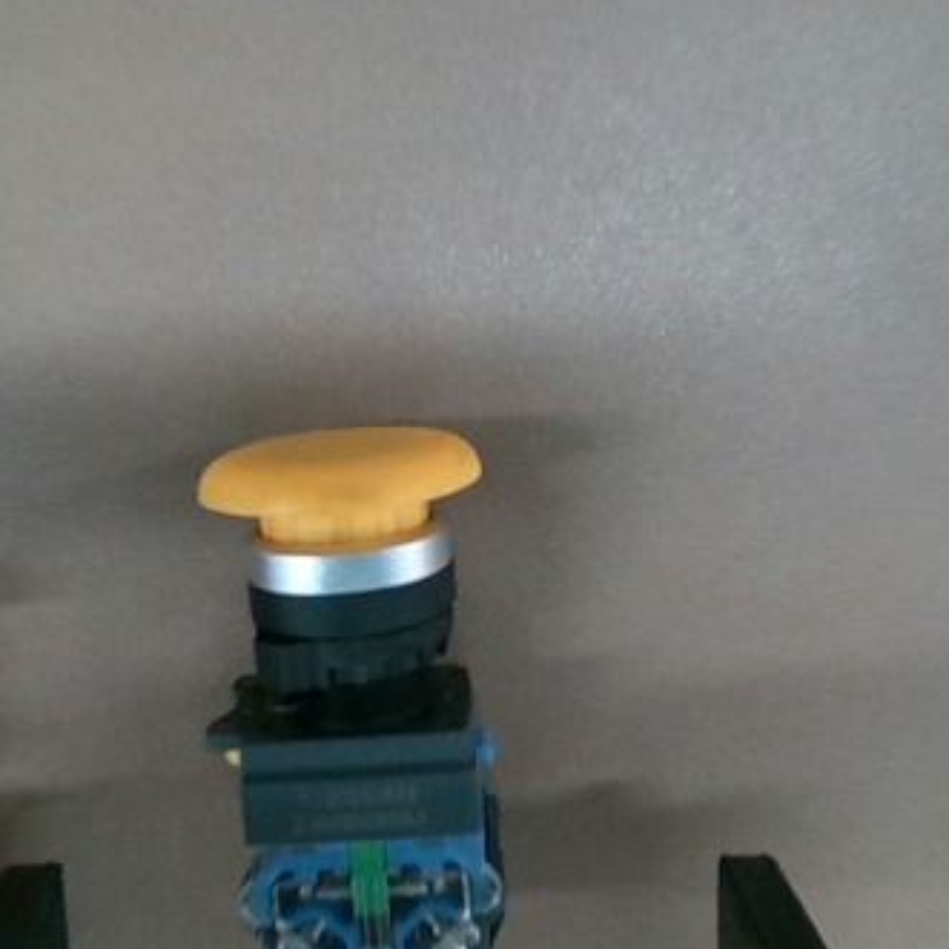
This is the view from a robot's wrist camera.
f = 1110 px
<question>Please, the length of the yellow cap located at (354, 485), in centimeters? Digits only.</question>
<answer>3.7</answer>
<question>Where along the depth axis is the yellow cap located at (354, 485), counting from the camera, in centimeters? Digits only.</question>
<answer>15.0</answer>
